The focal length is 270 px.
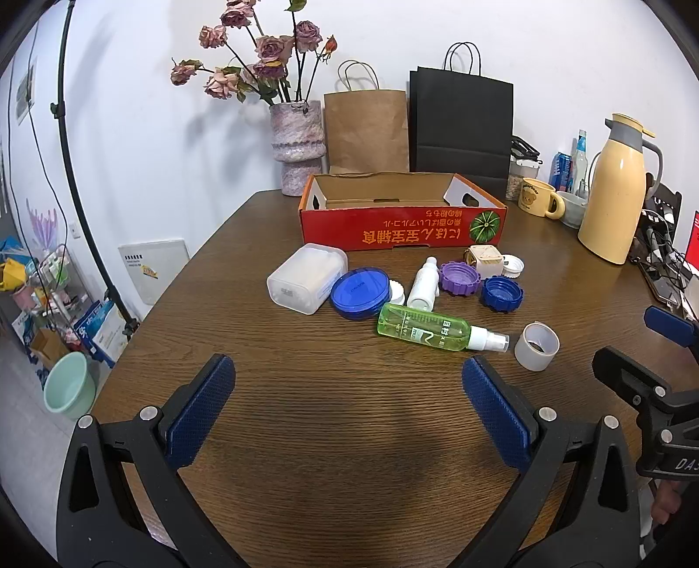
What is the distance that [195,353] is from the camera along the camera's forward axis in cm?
24.4

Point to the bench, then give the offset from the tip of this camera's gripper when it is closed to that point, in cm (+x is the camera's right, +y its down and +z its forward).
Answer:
[306,437], offset (-3.1, 8.7, 4.5)

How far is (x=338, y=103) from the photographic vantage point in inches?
22.03

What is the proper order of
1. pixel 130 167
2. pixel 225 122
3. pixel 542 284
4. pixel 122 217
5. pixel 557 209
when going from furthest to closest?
pixel 122 217, pixel 130 167, pixel 225 122, pixel 557 209, pixel 542 284

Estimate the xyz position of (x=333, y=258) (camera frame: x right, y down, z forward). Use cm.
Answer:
(-1.6, -2.2, 31.5)

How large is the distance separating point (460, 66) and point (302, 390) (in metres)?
0.79

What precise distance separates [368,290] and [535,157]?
0.63 meters

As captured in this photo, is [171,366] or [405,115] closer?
[171,366]

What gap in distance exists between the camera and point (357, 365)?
0.763ft

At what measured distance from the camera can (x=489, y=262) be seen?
0.31m

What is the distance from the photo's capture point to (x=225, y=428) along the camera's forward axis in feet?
0.58

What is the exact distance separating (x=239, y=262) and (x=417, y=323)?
283mm

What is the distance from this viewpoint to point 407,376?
21.9 cm

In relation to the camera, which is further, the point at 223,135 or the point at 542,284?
the point at 223,135

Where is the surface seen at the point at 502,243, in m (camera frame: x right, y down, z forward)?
(0.271, -0.059, 0.415)

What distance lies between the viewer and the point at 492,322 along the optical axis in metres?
0.26

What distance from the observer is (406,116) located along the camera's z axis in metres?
0.56

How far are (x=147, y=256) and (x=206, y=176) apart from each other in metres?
0.47
